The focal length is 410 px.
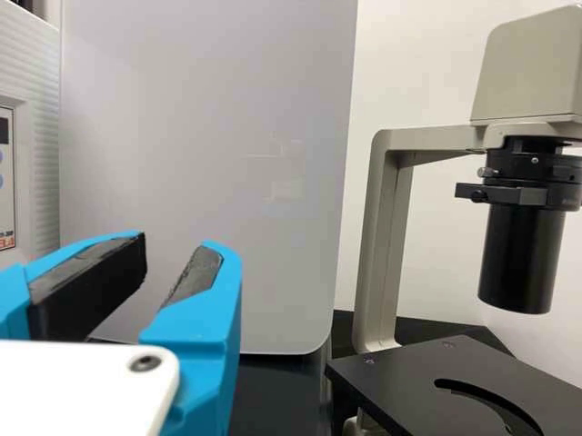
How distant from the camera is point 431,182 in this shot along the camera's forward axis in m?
0.953

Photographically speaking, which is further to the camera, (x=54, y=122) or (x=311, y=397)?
(x=54, y=122)

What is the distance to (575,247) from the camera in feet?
2.714

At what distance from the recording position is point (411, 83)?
0.905 m

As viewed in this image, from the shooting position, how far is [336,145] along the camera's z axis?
1.190 ft

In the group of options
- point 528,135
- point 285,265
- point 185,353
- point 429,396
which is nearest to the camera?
point 185,353

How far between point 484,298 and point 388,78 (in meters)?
0.729

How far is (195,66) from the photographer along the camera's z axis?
1.211ft

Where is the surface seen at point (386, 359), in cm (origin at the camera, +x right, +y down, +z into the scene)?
(8.5, 12.5, 36.4)

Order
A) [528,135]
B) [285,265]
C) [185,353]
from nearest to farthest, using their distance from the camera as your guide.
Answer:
[185,353] → [528,135] → [285,265]

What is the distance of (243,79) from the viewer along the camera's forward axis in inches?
14.38

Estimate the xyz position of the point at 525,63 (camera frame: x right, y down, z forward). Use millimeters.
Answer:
(141, -93, 248)

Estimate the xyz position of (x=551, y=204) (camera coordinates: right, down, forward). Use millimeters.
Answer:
(157, -8, 248)

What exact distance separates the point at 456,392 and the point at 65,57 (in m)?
0.449

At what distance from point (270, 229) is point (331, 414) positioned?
6.49 inches

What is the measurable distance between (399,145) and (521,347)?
80.4cm

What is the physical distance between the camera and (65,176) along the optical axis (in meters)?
0.398

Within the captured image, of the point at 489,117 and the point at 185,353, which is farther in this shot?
the point at 489,117

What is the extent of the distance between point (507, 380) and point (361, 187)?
0.643 meters

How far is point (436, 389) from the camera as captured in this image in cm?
31.8

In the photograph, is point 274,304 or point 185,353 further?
point 274,304

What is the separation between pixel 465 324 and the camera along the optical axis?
0.988 m

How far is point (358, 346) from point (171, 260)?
206mm
